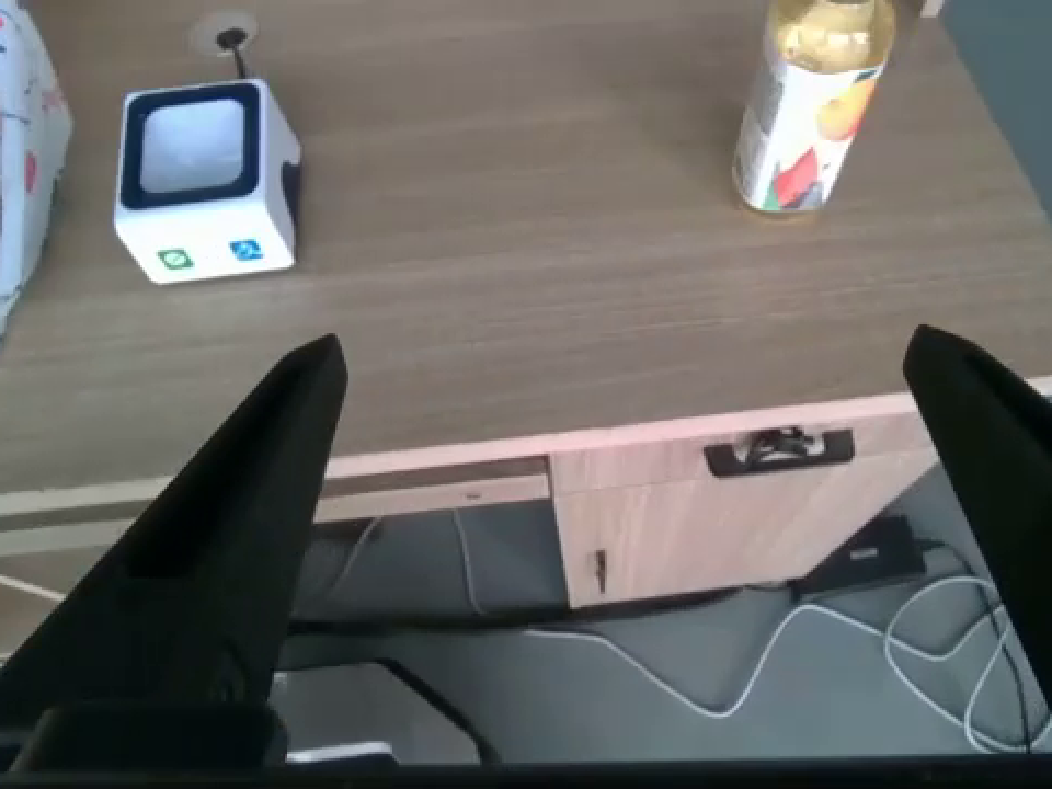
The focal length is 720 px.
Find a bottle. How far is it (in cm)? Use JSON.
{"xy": [827, 42], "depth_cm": 37.3}
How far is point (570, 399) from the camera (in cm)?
43.4
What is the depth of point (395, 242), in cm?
49.0
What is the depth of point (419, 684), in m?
1.024
